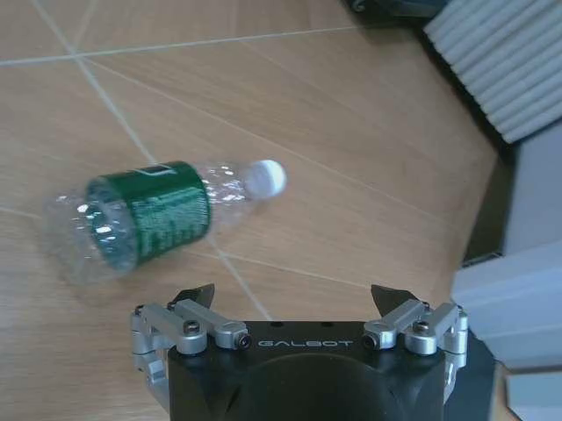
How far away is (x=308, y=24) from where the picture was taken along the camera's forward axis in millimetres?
553

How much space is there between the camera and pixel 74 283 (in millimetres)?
210

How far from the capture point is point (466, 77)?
2.834ft

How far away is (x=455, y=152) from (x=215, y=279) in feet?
2.093

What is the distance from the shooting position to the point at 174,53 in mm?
344

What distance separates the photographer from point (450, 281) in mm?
482

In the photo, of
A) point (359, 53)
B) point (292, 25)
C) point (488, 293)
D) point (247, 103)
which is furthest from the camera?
point (359, 53)

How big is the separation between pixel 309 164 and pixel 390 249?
148 mm

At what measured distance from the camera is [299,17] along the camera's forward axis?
21.43 inches

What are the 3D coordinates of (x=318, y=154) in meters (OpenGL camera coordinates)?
(0.050, 0.072, -0.420)

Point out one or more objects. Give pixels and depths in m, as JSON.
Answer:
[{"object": "bottle", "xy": [158, 215], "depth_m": 0.195}]

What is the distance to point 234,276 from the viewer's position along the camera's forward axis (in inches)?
11.04

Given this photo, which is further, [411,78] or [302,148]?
[411,78]

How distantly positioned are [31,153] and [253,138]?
198mm

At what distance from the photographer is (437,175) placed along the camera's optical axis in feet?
1.999

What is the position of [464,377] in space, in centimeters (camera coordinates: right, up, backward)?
(22.5, -19.8, -40.9)

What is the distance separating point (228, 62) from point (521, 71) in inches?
30.20

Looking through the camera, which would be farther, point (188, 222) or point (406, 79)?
point (406, 79)
